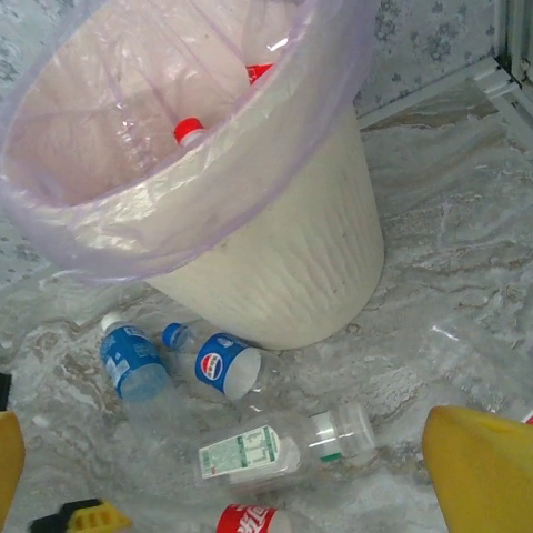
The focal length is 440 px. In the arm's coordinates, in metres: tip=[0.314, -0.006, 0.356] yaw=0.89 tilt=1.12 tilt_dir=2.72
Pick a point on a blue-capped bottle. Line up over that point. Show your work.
Blue-capped bottle: at (238, 369)
Where the gripper would land: (426, 529)
Offset right in the image ≈ -0.133 m
Offset up in the image ≈ 0.140 m
Image right, in the arm's axes = (cos(yaw), sin(yaw)) = (cos(0.89), sin(0.89)) = (0.629, 0.777)
Image up, in the arm's axes = (-sin(yaw), cos(yaw)) = (-0.777, 0.629)
Move = offset right · image right + offset up · image up = -0.133 · (0.629, 0.777) + 0.140 · (-0.777, 0.629) = (-0.192, -0.015) m
Goal = tip + move = (0.314, -0.006) + (-0.192, -0.015) = (0.122, -0.021) m
Distance to move = √((-0.192)² + (-0.015)²) = 0.193 m
Lined up to begin with (within 0.02 m)? 0.193 ≥ 0.02, so no
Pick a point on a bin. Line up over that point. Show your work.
Bin: at (251, 222)
Where the gripper would land: (426, 529)
Offset right in the image ≈ -0.032 m
Offset up in the image ≈ 0.151 m
Image right, in the arm's axes = (cos(yaw), sin(yaw)) = (cos(0.89), sin(0.89)) = (0.629, 0.777)
Image up, in the arm's axes = (-sin(yaw), cos(yaw)) = (-0.777, 0.629)
Move = offset right · image right + offset up · image up = -0.032 · (0.629, 0.777) + 0.151 · (-0.777, 0.629) = (-0.137, 0.070) m
Goal = tip + move = (0.314, -0.006) + (-0.137, 0.070) = (0.177, 0.064) m
Distance to move = √((-0.137)² + 0.070²) = 0.154 m
Lined up to begin with (within 0.02 m)? 0.154 ≥ 0.02, so no
